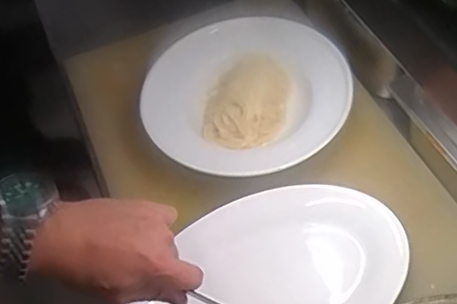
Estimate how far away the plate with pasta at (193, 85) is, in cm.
66.5
